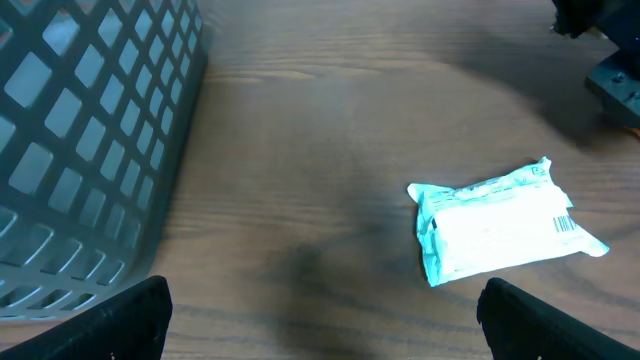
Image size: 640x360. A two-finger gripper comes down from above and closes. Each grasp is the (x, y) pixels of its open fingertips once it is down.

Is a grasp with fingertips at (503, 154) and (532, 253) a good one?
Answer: No

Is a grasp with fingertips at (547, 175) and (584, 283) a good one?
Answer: No

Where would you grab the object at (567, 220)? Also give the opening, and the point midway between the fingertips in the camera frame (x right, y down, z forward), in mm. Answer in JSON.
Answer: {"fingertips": [[483, 175], [506, 281]], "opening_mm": 90, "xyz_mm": [135, 35, 256]}

